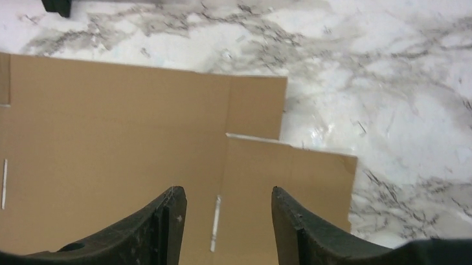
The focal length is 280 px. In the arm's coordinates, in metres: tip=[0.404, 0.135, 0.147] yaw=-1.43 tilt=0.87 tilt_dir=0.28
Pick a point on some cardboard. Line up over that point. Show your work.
Cardboard: at (107, 132)
Where the gripper would land: (254, 174)
Gap right in the image ≈ -0.158 m
Gap up in the image ≈ 0.045 m
Image right, in the arm's axes = (cos(yaw), sin(yaw)) = (cos(-1.43), sin(-1.43)) = (0.140, -0.990)
Image up, in the arm's axes = (-sin(yaw), cos(yaw)) = (0.990, 0.140)
Move = gap right · image right + gap up · image up = -0.158 · (0.140, -0.990) + 0.045 · (0.990, 0.140) = (0.022, 0.163) m
Target = tip + move = (0.404, 0.135) + (0.022, 0.163) = (0.426, 0.298) m
Length of the move = √(0.022² + 0.163²) = 0.164 m
Lined up to begin with (within 0.02 m)? 0.164 ≥ 0.02, so no
